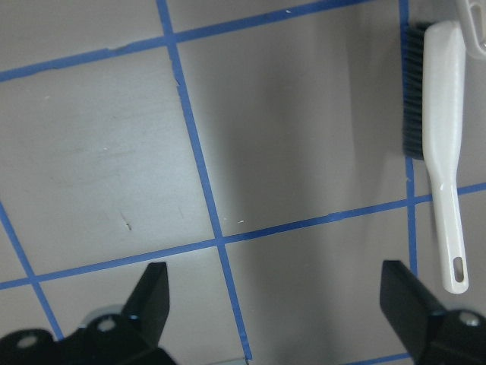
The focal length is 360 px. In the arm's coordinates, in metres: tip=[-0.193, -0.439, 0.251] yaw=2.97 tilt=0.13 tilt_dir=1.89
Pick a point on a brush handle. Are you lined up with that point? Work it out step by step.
Brush handle: pixel (444, 49)
Where the gripper would land: (249, 144)
Offset right in the picture ≈ 0.182 m
Offset up in the picture ≈ 0.094 m
Picture right, in the arm's axes = (cos(yaw), sin(yaw)) = (cos(2.97), sin(2.97)) = (-0.985, 0.171)
Picture up, in the arm's axes = (-sin(yaw), cos(yaw)) = (-0.171, -0.985)
Move = offset right · picture right + offset up · picture up = 0.182 · (-0.985, 0.171) + 0.094 · (-0.171, -0.985) = (-0.195, -0.061) m
Target = tip + move = (-0.193, -0.439) + (-0.195, -0.061) = (-0.388, -0.500) m
Distance to move = √((-0.195)² + (-0.061)²) = 0.204 m
Lined up (within 0.02 m)? 0.204 ≥ 0.02, so no
